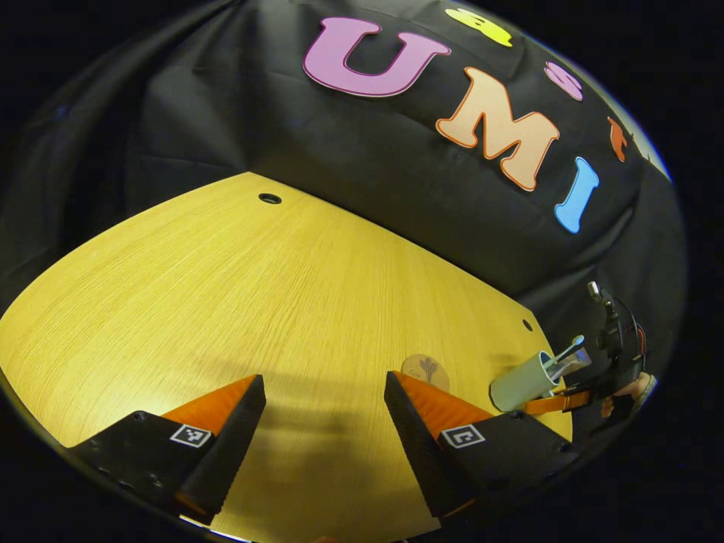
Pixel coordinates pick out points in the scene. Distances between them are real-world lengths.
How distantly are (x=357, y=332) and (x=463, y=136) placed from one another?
22.54 inches

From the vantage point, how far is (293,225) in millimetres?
438

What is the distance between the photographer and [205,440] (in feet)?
0.171

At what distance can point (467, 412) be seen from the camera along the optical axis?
9.2 centimetres

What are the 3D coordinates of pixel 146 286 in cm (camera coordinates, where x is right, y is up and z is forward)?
(-22.6, -1.7, 18.0)

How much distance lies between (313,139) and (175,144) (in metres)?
0.368

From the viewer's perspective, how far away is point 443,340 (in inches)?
14.58

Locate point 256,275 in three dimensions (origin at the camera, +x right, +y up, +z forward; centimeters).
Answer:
(-13.3, -0.6, 28.6)

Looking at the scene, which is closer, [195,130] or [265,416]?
[265,416]

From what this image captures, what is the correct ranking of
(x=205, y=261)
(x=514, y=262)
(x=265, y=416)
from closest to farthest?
1. (x=265, y=416)
2. (x=205, y=261)
3. (x=514, y=262)

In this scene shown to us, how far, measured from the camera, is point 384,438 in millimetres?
184

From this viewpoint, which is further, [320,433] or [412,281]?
[412,281]

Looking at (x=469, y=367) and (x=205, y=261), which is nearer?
(x=205, y=261)

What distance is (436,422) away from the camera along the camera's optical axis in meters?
0.086

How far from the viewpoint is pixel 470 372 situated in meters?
0.332

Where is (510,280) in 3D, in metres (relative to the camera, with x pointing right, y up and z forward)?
(0.532, -0.030, 0.742)

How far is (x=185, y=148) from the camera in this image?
417 millimetres

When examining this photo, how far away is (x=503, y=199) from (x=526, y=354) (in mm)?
476

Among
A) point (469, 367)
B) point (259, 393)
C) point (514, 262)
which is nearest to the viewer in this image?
point (259, 393)

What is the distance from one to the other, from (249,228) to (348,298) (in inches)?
8.25

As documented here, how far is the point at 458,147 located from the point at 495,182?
0.152 m

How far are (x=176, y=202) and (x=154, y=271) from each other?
0.671 ft

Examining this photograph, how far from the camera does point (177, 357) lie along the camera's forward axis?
0.493 feet
